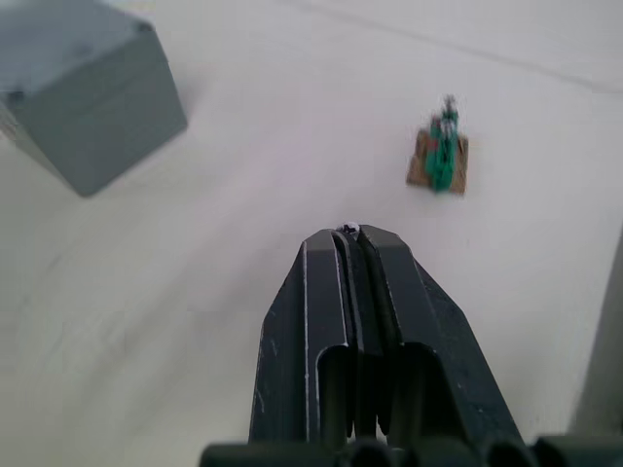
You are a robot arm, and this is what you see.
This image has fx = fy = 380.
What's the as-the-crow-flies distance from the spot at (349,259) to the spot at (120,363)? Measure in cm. 9.6 centimeters
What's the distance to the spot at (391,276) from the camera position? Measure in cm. 6.8 centimeters
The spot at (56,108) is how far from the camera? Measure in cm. 14.5 centimeters
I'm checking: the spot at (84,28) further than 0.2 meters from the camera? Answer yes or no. no
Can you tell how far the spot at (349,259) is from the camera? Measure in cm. 7.7 centimeters
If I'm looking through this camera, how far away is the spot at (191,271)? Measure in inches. 5.8 inches
